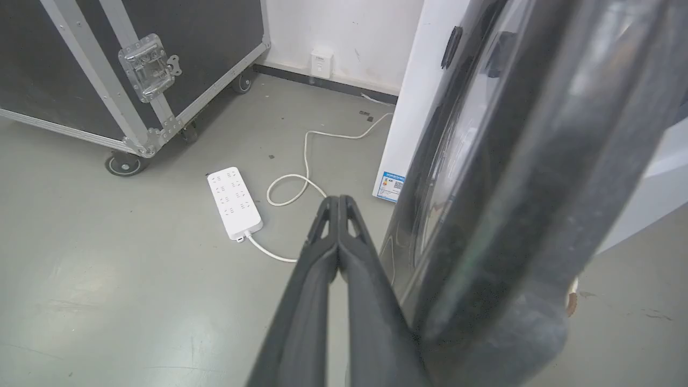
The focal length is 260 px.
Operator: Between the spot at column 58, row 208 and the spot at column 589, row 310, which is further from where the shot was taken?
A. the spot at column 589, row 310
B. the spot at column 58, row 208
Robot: B. the spot at column 58, row 208
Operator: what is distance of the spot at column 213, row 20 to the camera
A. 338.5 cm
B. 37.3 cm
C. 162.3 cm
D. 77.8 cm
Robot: D. 77.8 cm
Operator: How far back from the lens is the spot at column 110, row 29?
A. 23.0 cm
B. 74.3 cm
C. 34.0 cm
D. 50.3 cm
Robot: D. 50.3 cm
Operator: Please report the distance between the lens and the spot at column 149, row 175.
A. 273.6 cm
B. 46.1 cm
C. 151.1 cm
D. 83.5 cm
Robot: D. 83.5 cm
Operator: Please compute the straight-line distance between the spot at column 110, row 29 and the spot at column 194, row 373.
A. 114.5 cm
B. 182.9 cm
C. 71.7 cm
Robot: C. 71.7 cm
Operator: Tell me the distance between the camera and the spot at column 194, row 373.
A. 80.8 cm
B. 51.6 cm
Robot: B. 51.6 cm
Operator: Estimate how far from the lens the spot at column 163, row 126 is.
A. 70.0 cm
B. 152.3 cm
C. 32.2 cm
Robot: A. 70.0 cm
